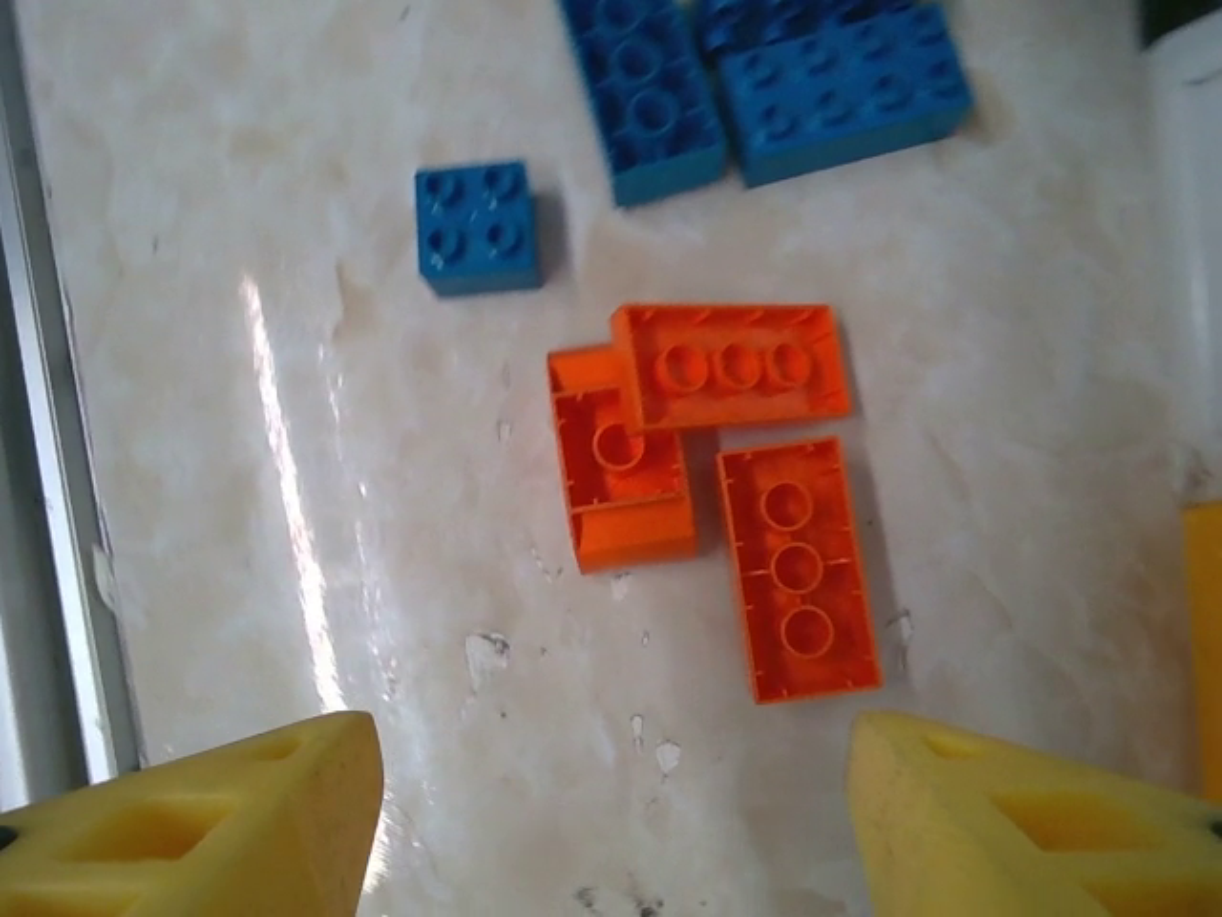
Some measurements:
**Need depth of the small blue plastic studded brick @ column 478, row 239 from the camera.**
It's roughly 8.1in from the lens.

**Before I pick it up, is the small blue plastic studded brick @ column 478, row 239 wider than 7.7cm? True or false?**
False

